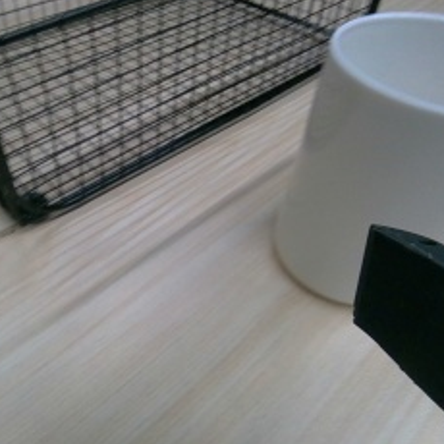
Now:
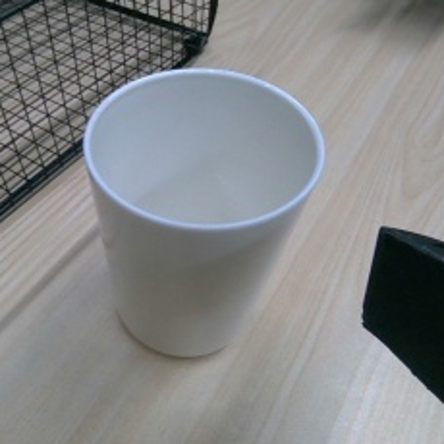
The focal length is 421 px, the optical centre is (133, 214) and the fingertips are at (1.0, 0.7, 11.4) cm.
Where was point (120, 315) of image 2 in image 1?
[280, 254]
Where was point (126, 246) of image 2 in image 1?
[340, 143]
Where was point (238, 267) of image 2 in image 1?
out of view
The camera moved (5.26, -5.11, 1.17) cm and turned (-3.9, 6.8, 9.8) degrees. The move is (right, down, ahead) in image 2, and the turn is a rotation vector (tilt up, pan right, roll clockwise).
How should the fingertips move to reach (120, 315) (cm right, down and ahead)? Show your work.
Same point in image 1: (280, 254)
Lens distortion: small
Without the rotation = (280, 254) rotated by (3.9, -6.8, -9.8) degrees = (228, 204)
Parallax in y = 204 − 315 = -111 px
Pixels from centre = 204 − 214 = -10 px
Depth = (focal length × move down − pixels from centre × move ahead) / parallax = (421 × (-5.11) − (-10) × 1.17) / (-111) = (-2151.31 − (-11.7)) / (-111) = -2139.61 / (-111) = 19.3 cm
Right of the camera = (x − centre x) × depth / focal length = (120 − 133) × 19.3 / 421 = -0.6 cm
Down from the camera = (y − centre y) × depth / focal length = (315 − 214) × 19.3 / 421 = 4.6 cm
Offset = (right, down, depth) − fingertips = (-0.6, 4.6, 19.3) − (1.0, 0.7, 11.4) = (-1.6, 3.9, 7.9) cm
Between the fingers? no
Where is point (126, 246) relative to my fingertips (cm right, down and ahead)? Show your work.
Same point in image 1: (340, 143)
Lens distortion: small
Without the rotation = (340, 143) rotated by (3.9, -6.8, -9.8) degrees = (267, 88)
Parallax in y = 88 − 246 = -158 px
Pixels from centre = 88 − 214 = -126 px
Depth = (focal length × move down − pixels from centre × move ahead) / parallax = (421 × (-5.11) − (-126) × 1.17) / (-158) = (-2151.31 − (-147.42)) / (-158) = -2003.89 / (-158) = 12.7 cm
Right of the camera = (x − centre x) × depth / focal length = (126 − 133) × 12.7 / 421 = -0.2 cm
Down from the camera = (y − centre y) × depth / focal length = (246 − 214) × 12.7 / 421 = 1.0 cm
Offset = (right, down, depth) − fingertips = (-0.2, 1.0, 12.7) − (1.0, 0.7, 11.4) = (-1.2, 0.3, 1.3) cm
Between the fingers? maybe
